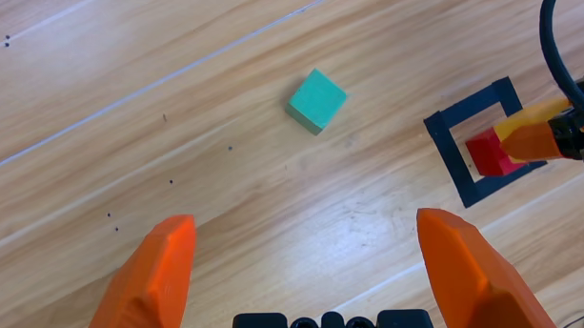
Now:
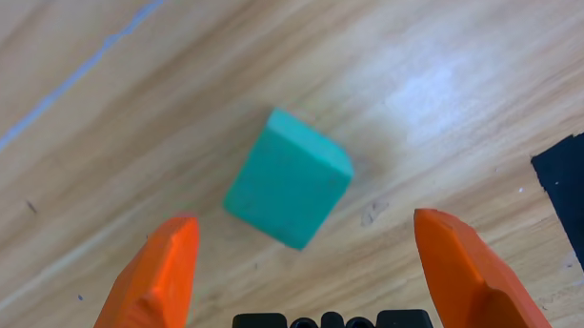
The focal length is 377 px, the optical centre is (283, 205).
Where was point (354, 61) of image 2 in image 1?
[345, 64]
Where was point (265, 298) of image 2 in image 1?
[288, 189]
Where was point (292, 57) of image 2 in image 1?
[318, 59]
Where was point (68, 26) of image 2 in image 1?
[219, 31]
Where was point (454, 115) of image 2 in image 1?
[388, 94]
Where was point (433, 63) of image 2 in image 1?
[379, 70]
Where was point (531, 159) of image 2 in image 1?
[423, 119]
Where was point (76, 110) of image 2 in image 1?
[210, 68]
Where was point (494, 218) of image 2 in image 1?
[410, 149]
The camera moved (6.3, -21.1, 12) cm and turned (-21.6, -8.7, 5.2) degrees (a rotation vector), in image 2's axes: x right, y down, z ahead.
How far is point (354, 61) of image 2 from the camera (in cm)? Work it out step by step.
Same point in image 1: (345, 64)
Lens distortion: small
With the camera's turn undone = (345, 64) rotated by (21.6, 8.7, -5.2) degrees = (407, -158)
Shift in y = -158 - 61 = -219 px
Pixels from centre = -158 - 205 = -363 px
Depth = (focal length * move down - pixels from centre * move ahead) / shift = (377 * (-21.1) - (-363) * 12) / (-219) = (-7954.7 - (-4356)) / (-219) = -3598.7 / (-219) = 16.4 cm
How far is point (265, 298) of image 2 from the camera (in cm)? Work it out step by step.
Same point in image 1: (288, 189)
Lens distortion: small
With the camera's turn undone = (288, 189) rotated by (21.6, 8.7, -5.2) degrees = (341, 32)
Shift in y = 32 - 298 = -266 px
Pixels from centre = 32 - 205 = -173 px
Depth = (focal length * move down - pixels from centre * move ahead) / shift = (377 * (-21.1) - (-173) * 12) / (-266) = (-7954.7 - (-2076)) / (-266) = -5878.7 / (-266) = 22.1 cm
